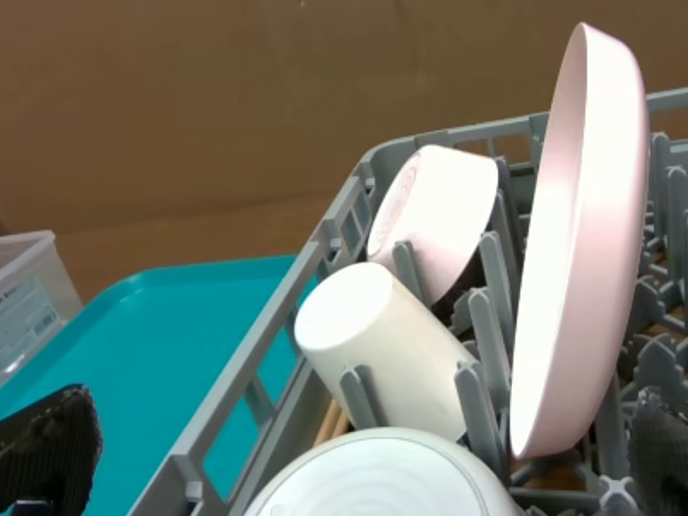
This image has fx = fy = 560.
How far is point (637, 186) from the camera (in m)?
0.161
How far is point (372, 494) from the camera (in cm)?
18.7
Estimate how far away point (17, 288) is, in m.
0.492
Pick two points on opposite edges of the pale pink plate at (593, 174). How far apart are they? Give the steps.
Physical size ≈ 14.4 cm
Edges: (553, 451), (614, 39)
Size in the image = √((614 - 553)² + (451 - 39)²) = 416 px
